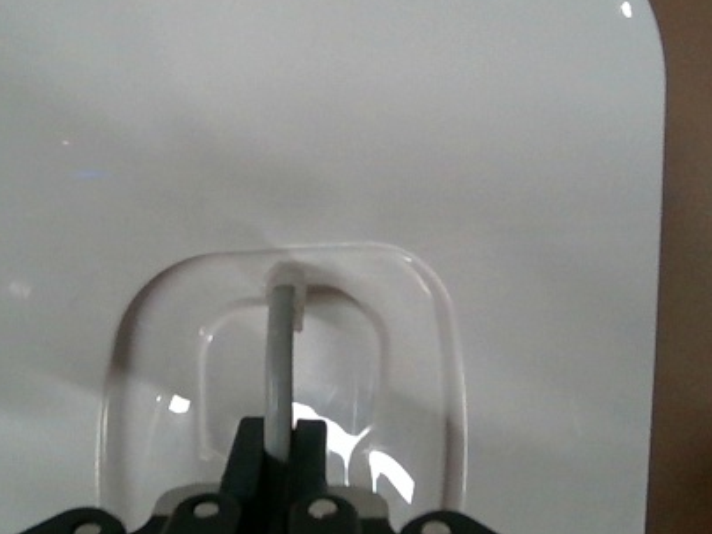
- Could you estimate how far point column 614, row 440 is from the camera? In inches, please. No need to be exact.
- about 9in
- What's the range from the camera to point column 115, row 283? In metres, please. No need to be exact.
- about 0.18m
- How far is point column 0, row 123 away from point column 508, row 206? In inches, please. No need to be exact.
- about 6in
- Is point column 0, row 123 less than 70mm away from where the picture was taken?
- no
